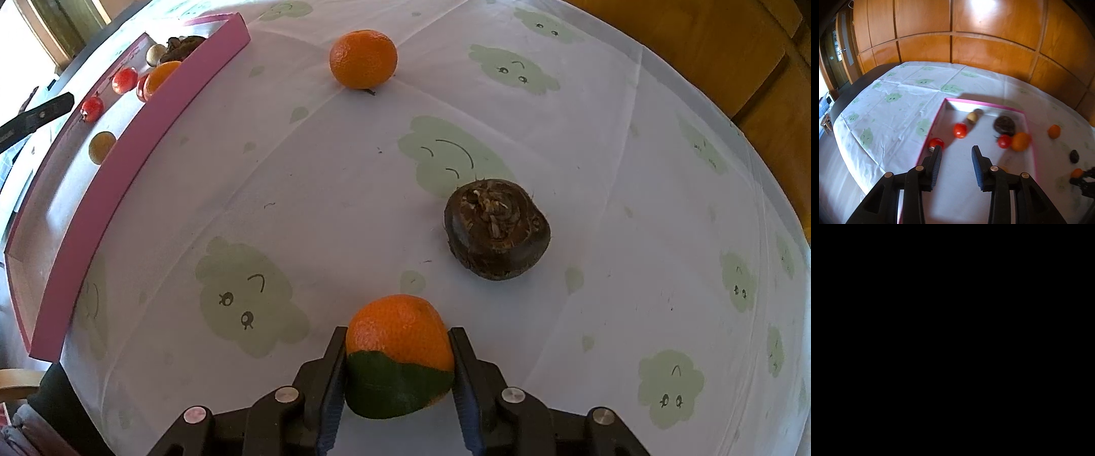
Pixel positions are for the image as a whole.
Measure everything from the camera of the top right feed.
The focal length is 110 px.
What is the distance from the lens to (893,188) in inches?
2.11

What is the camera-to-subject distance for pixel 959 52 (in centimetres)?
41.9

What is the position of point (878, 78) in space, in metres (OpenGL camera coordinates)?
(-0.393, 0.211, -0.398)

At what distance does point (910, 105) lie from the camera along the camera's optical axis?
257 millimetres

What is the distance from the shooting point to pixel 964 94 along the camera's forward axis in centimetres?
28.5

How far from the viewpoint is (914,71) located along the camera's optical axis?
0.40 meters

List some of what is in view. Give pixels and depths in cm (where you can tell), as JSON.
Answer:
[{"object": "red tomato", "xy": [936, 143]}, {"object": "pink tray", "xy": [984, 104], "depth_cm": 22.3}]

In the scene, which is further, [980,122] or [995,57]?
[995,57]

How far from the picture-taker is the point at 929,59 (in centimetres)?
49.9

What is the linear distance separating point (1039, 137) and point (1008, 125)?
4.40 inches

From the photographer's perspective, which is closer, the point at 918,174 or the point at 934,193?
the point at 918,174

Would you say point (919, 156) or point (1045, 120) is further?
point (1045, 120)

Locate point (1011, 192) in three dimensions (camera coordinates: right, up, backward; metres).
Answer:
(0.095, -0.124, -0.131)

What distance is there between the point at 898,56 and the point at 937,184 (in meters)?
0.75

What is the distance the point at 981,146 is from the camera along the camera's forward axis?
184mm

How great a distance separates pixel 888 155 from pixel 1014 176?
203 mm

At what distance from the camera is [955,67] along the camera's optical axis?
1.343 feet

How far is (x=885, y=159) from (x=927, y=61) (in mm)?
499
